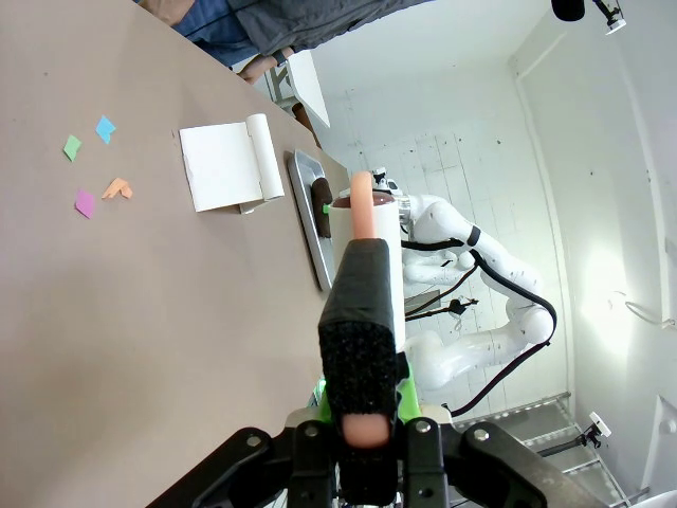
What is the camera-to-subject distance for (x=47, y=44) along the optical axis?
0.21 metres

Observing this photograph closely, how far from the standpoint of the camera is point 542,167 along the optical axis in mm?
3485

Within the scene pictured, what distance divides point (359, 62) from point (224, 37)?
307.3 cm

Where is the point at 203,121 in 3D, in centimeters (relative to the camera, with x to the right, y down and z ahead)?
(-18.3, -18.8, 47.9)

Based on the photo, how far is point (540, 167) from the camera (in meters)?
3.51

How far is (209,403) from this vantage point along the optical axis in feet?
1.18

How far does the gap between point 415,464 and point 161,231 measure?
0.34 metres

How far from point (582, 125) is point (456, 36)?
135.3cm

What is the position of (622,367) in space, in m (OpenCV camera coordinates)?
(2.313, 0.879, 2.443)

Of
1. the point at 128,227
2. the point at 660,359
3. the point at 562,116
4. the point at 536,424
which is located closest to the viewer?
the point at 128,227

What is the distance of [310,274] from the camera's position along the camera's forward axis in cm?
82.0

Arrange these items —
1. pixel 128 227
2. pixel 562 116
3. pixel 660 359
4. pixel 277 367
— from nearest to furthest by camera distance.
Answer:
pixel 128 227
pixel 277 367
pixel 660 359
pixel 562 116

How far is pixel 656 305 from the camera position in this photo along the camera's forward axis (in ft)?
6.33

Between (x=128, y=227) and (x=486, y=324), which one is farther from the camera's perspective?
(x=486, y=324)

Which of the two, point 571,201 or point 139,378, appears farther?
point 571,201

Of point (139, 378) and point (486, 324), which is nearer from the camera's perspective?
point (139, 378)

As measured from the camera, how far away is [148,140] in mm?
348

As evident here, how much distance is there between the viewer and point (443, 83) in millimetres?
3650

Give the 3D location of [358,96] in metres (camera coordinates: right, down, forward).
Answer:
(0.209, -1.746, 3.875)

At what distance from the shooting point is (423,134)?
378.8 centimetres

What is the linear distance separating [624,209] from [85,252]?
9.717 feet

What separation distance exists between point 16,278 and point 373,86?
13.592 feet

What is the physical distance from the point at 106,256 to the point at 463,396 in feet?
14.38
